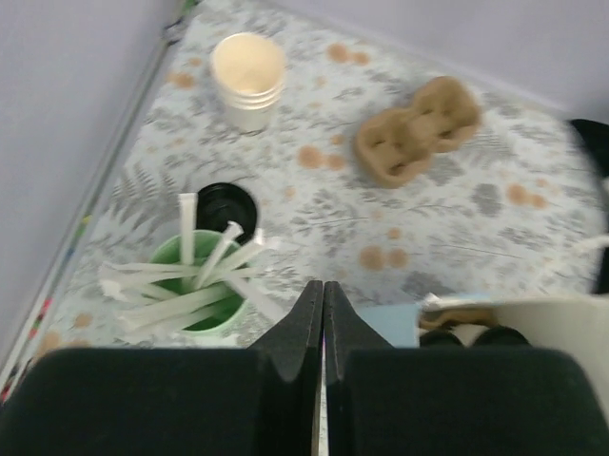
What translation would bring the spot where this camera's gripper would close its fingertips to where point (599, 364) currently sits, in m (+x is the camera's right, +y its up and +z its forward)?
(0.286, -0.116, 0.233)

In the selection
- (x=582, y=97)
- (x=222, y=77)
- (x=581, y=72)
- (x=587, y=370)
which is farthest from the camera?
(x=582, y=97)

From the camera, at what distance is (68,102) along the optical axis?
495mm

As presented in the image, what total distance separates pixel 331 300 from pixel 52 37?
1.522ft

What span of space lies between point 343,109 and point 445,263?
29.7cm

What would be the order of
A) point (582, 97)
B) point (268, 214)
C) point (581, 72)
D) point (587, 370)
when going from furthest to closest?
point (582, 97), point (581, 72), point (268, 214), point (587, 370)

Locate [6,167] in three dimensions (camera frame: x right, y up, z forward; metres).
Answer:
(-0.301, 0.061, 0.432)

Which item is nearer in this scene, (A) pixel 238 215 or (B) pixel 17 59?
(B) pixel 17 59

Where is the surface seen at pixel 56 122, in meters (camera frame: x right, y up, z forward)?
(-0.283, 0.121, 0.486)

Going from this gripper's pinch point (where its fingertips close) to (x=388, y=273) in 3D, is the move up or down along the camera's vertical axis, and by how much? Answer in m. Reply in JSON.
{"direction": "down", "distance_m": 0.047}

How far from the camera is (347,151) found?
649 millimetres

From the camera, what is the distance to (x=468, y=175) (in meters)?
0.67

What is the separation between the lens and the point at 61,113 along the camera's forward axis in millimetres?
489

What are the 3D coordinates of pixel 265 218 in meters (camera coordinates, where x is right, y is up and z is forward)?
(-0.056, 0.014, 0.601)

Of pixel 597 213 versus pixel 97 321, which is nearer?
pixel 97 321

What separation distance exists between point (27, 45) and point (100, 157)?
0.699 ft

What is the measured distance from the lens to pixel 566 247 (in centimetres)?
66.1

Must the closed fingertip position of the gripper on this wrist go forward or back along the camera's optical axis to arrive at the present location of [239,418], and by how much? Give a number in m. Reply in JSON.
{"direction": "back", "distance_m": 0.116}

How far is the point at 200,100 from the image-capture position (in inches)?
25.06

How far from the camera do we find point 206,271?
43.2 cm

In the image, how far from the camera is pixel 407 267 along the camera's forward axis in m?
0.61

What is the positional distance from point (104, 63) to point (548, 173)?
71.5 centimetres

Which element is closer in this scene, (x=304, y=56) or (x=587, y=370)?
(x=587, y=370)

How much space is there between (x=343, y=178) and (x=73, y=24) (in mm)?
385

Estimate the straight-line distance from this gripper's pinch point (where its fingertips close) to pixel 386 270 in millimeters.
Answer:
474

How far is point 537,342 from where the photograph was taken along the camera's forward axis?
467 mm

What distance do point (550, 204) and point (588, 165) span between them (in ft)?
0.41
